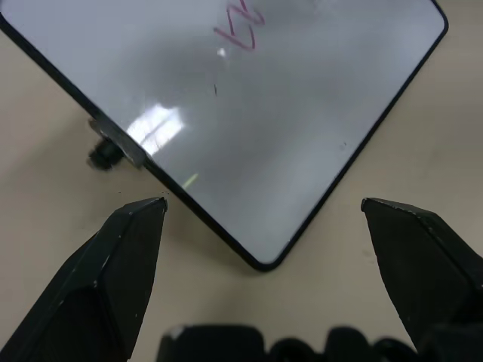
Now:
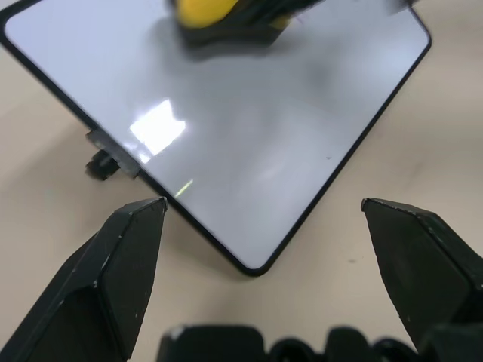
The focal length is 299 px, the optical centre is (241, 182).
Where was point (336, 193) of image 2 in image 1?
[348, 185]
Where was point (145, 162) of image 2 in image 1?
[150, 153]
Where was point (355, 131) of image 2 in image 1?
[369, 120]
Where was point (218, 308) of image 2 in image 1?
[227, 305]
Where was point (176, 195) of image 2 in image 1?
[184, 186]
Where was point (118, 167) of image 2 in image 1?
[122, 155]
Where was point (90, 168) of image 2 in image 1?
[92, 158]
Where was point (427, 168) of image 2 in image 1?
[444, 159]
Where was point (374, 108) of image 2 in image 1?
[388, 96]
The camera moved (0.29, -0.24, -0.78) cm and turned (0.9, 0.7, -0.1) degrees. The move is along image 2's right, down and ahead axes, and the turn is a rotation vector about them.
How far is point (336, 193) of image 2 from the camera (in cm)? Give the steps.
Same point in image 1: (348, 185)
Lens distortion: small
Corrected for the turn = (348, 185) rotated by (-0.9, -0.7, 0.1) degrees = (344, 190)
Parallax in x = 344 - 336 = 8 px, too small to triangulate
Depth: about 19.9 cm
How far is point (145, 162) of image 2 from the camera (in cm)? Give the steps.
Same point in image 1: (150, 153)
Lens distortion: small
Corrected for the turn = (150, 153) rotated by (-0.9, -0.7, 0.1) degrees = (146, 157)
Parallax in y = 157 - 162 = -5 px, too small to triangulate
Depth: about 13.9 cm
